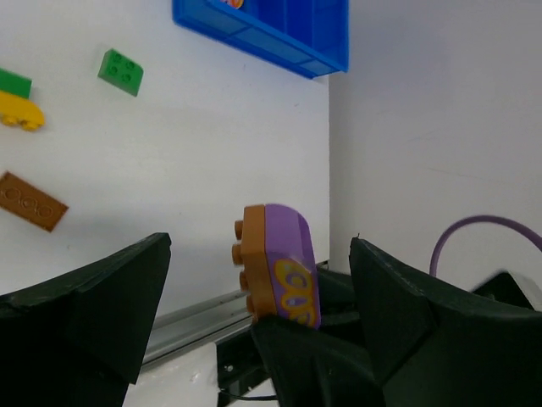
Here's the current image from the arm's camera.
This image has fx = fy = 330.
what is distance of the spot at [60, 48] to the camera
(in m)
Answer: 0.346 meters
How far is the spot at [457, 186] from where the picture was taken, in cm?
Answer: 62.1 centimeters
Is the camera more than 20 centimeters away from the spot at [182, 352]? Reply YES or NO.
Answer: YES
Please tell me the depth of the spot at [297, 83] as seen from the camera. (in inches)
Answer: 26.0 inches
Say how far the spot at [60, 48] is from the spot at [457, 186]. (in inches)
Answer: 25.5 inches
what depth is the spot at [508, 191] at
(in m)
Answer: 0.568 meters
